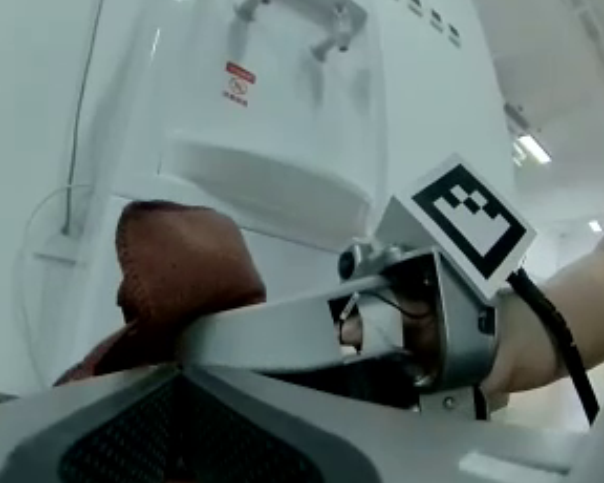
The depth of the surface at (219, 76) is 276 millimeters.
The depth of the surface at (334, 196) is 287 millimeters.
The depth of the surface at (321, 173) is 264 millimeters.
The depth of the surface at (439, 19) is 1187 millimeters.
The depth of the surface at (181, 116) is 237 millimeters.
The depth of the surface at (261, 223) is 262 millimeters.
